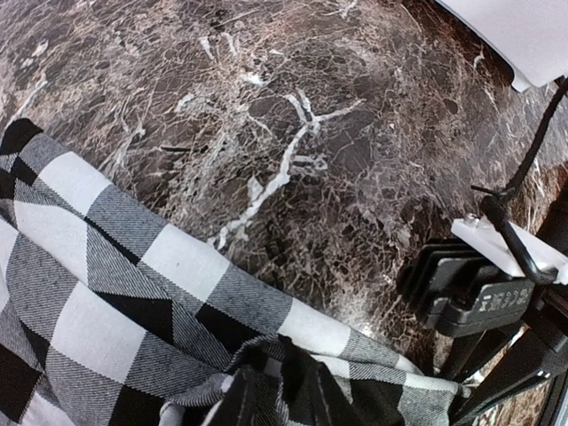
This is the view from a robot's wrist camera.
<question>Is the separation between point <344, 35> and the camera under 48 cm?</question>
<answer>Yes</answer>
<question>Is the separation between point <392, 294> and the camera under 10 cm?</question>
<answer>No</answer>
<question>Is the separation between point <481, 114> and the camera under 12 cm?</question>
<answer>No</answer>
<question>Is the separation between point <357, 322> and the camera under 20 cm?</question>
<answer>Yes</answer>
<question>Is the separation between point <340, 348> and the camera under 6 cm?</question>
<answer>No</answer>
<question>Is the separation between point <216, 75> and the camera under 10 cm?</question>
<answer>No</answer>
